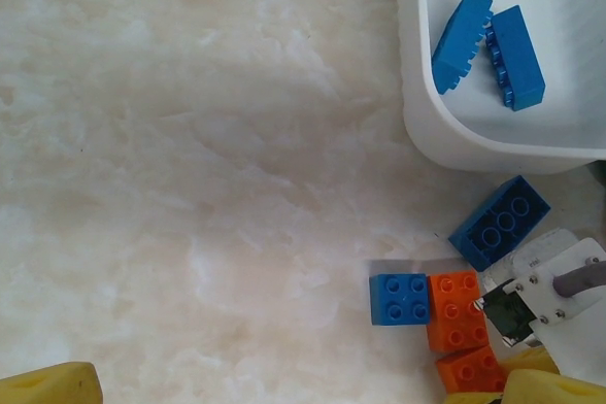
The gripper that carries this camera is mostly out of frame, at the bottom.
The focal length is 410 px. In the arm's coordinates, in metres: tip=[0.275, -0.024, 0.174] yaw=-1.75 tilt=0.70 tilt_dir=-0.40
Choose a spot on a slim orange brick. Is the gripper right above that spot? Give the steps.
Slim orange brick: pixel (458, 327)
Spot straight below the gripper: (255, 352)
Gap right in the picture: about 0.123 m
Gap up in the picture: about 0.015 m
Picture right, in the arm's axes = (cos(yaw), sin(yaw)) = (cos(-1.75), sin(-1.75)) = (-0.178, -0.984)
Picture up, in the arm's axes = (-sin(yaw), cos(yaw)) = (0.984, -0.178)
Move = gap right * picture right + gap up * picture up = 0.123 * (-0.178, -0.984) + 0.015 * (0.984, -0.178) = (-0.007, -0.124) m
Goal = tip + move = (0.275, -0.024) + (-0.007, -0.124) = (0.268, -0.148) m
Distance to move = sqrt((-0.007)^2 + (-0.124)^2) = 0.124 m
Lined up (within 0.02 m)? 0.124 >= 0.02, so no
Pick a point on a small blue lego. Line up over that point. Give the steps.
Small blue lego: pixel (399, 296)
Spot straight below the gripper: (255, 352)
Gap right in the picture: about 0.085 m
Gap up in the picture: about 0.034 m
Picture right, in the arm's axes = (cos(yaw), sin(yaw)) = (cos(-1.75), sin(-1.75)) = (-0.178, -0.984)
Picture up, in the arm's axes = (-sin(yaw), cos(yaw)) = (0.984, -0.178)
Move = gap right * picture right + gap up * picture up = 0.085 * (-0.178, -0.984) + 0.034 * (0.984, -0.178) = (0.018, -0.090) m
Goal = tip + move = (0.275, -0.024) + (0.018, -0.090) = (0.293, -0.114) m
Distance to move = sqrt(0.018^2 + (-0.090)^2) = 0.092 m
Lined up already (within 0.02 m)? 0.092 >= 0.02, so no
